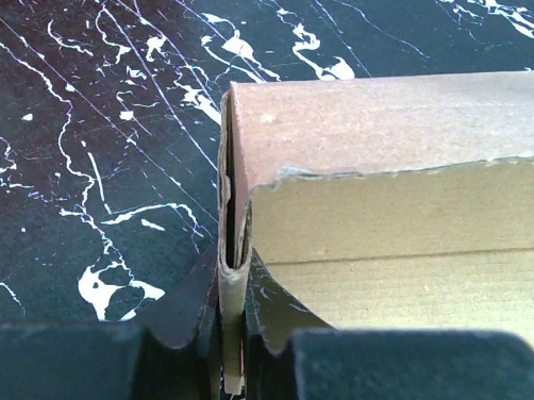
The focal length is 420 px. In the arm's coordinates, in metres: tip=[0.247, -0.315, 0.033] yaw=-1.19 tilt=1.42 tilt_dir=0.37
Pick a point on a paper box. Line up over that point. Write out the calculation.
Paper box: at (403, 202)
Spot straight below the gripper: (231, 257)
Gap right in the picture ≈ 0.060 m
Gap up in the picture ≈ 0.017 m
Picture right, in the arm's axes = (cos(yaw), sin(yaw)) = (cos(-1.19), sin(-1.19)) = (0.372, -0.928)
Picture up, in the arm's axes = (-sin(yaw), cos(yaw)) = (0.928, 0.372)
Move = gap right × picture right + gap up × picture up = 0.060 × (0.372, -0.928) + 0.017 × (0.928, 0.372) = (0.038, -0.049) m
Goal = tip + move = (0.247, -0.315) + (0.038, -0.049) = (0.285, -0.364) m
Length of the move = √(0.038² + (-0.049)²) = 0.062 m
Lined up to begin with (within 0.02 m)? 0.062 ≥ 0.02, so no
